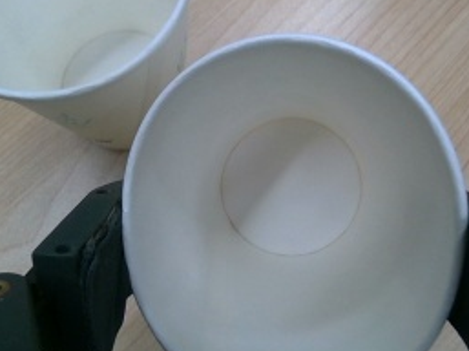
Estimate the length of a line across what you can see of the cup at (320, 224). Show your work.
Actual size ≈ 7.1 cm
Endpoints: (125, 224), (464, 224)
Apparent size = 464 - 125 = 339 px
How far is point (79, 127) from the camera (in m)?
0.122
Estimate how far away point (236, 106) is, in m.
0.105
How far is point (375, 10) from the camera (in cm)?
18.2
